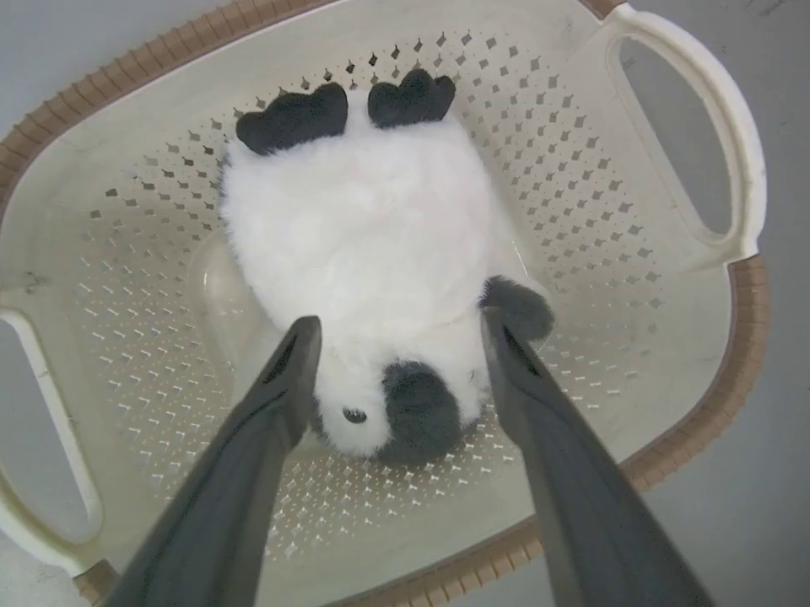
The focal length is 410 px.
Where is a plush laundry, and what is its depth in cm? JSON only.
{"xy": [359, 219], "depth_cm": 19.5}
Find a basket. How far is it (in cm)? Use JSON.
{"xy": [747, 319], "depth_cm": 16.5}
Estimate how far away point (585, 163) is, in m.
0.241
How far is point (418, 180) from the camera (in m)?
0.195
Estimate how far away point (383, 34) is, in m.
0.200
